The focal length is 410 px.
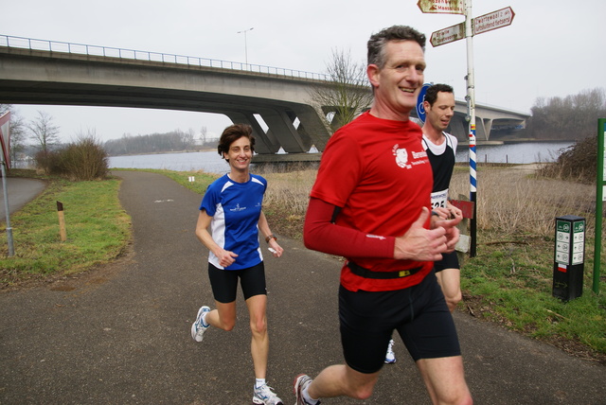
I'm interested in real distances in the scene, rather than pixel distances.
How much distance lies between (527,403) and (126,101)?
4375cm

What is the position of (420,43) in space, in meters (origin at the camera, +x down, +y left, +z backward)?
(-0.74, -0.55, -1.91)

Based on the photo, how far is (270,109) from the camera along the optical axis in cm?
4694

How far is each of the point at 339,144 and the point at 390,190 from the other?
305 millimetres

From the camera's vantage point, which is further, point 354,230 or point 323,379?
point 323,379

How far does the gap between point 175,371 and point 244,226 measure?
1.43m

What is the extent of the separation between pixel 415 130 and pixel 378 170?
42 cm

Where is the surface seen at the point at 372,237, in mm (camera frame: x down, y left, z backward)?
(150, -294, -1740)

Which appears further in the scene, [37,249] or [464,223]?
[37,249]

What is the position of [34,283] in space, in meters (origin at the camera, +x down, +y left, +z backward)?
(1.21, 4.01, -6.14)

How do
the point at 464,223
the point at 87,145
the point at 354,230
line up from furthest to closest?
the point at 87,145
the point at 464,223
the point at 354,230

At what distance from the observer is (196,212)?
43.3 feet

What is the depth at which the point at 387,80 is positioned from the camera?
72.7 inches

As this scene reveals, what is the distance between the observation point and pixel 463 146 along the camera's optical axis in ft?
205

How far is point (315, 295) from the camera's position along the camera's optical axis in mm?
5371

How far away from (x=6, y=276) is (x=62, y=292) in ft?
4.51

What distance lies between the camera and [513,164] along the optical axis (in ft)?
80.8

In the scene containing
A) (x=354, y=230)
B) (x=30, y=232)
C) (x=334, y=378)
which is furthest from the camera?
(x=30, y=232)

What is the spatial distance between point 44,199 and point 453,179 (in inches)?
624

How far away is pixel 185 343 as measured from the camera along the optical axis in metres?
4.11

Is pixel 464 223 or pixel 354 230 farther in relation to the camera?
pixel 464 223

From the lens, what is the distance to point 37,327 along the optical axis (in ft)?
14.9

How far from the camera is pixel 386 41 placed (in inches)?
73.3
